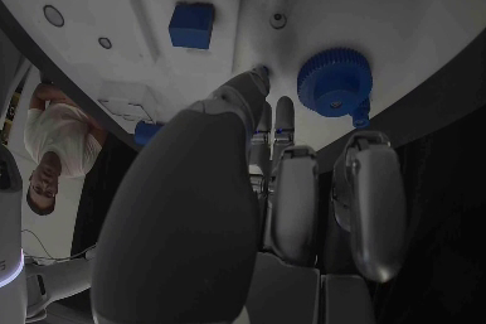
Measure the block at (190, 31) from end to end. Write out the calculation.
Actual size ≈ 2.0 cm
Endpoints: (189, 46), (192, 5)
Size in pixels = √((192 − 189)² + (46 − 5)²) = 41 px
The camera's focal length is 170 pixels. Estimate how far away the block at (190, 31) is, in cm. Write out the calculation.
Distance = focal length × actual size / size in pixels = 170 × 2.0 / 41 = 8.3 cm
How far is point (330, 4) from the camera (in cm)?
7.3
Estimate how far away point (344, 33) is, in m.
0.085
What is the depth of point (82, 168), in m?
0.786
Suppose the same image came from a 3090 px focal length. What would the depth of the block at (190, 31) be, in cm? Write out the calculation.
Distance = focal length × actual size / size in pixels = 3090 × 2.0 / 41 = 150.7 cm
